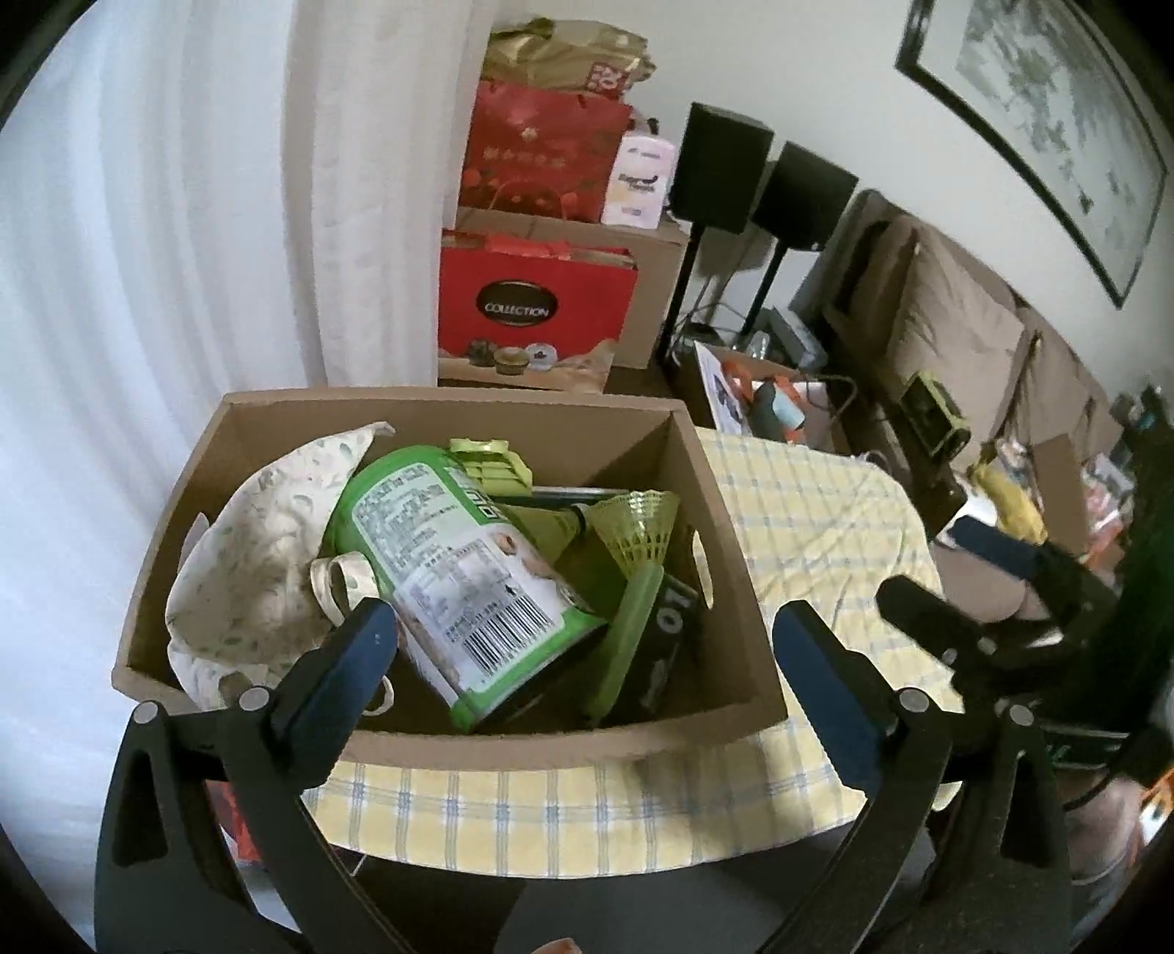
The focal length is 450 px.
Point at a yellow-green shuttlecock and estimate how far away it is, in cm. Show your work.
Pixel: (633, 525)
Endpoints: (604, 543), (675, 514)
Apparent size = sqrt((675 - 604)^2 + (543 - 514)^2) = 77 px
Real size: about 5.2 cm
Depth = focal length * real size / apparent size = 450 * 5.2 / 77 = 30.4 cm
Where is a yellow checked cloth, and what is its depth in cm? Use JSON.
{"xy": [825, 525], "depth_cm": 41.7}
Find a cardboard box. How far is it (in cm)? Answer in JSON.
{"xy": [605, 442], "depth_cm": 34.4}
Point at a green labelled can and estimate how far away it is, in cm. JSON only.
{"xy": [491, 617], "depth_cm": 19.1}
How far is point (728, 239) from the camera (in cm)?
99.6
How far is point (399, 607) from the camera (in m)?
0.203
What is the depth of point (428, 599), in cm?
19.7
